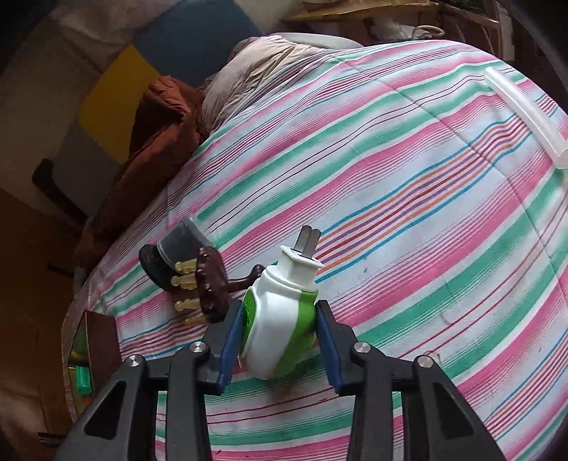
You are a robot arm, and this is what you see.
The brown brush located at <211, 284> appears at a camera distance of thirteen centimetres.
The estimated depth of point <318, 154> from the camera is nineteen centimetres.
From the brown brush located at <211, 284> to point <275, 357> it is six centimetres.
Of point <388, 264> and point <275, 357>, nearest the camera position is point <275, 357>.
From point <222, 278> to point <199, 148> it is twenty-five centimetres.
